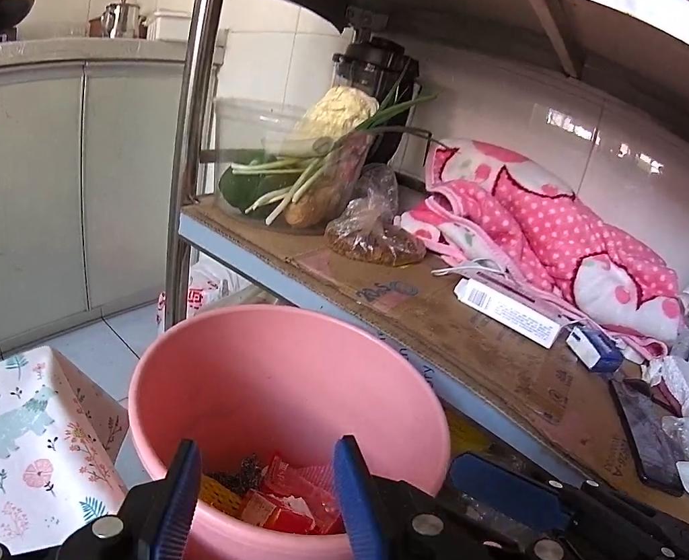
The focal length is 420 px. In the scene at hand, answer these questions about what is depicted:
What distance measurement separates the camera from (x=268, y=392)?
1.261 feet

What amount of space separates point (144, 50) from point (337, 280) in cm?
79.4

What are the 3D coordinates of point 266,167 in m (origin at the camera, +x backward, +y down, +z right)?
(-0.491, -0.140, -0.092)

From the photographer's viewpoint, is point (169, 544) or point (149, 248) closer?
point (169, 544)

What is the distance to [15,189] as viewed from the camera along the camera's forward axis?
0.681m

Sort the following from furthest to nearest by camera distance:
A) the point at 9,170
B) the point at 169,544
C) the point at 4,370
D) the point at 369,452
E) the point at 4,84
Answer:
1. the point at 9,170
2. the point at 4,84
3. the point at 369,452
4. the point at 4,370
5. the point at 169,544

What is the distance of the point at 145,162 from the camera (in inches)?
37.30

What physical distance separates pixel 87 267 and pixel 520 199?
3.227ft

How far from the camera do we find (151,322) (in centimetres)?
109.4

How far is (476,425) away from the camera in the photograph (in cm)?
37.1

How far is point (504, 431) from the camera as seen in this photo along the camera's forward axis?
344 millimetres

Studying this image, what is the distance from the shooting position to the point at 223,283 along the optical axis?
85.8cm

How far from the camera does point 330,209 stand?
1.751ft

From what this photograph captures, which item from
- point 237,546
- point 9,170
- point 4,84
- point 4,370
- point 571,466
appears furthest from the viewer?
point 9,170

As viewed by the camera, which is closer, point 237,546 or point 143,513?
point 143,513

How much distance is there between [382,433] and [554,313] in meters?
0.252

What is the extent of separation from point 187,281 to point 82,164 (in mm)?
485

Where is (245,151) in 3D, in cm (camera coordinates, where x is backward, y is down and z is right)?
(-49.6, -16.5, -11.9)

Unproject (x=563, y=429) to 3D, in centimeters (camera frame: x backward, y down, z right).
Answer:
(-31.4, 12.1, 20.0)

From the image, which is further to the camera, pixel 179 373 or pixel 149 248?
pixel 149 248

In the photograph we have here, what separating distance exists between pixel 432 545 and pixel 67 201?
1020 millimetres

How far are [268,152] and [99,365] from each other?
2.472 feet

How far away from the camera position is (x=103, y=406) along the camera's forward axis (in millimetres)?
329
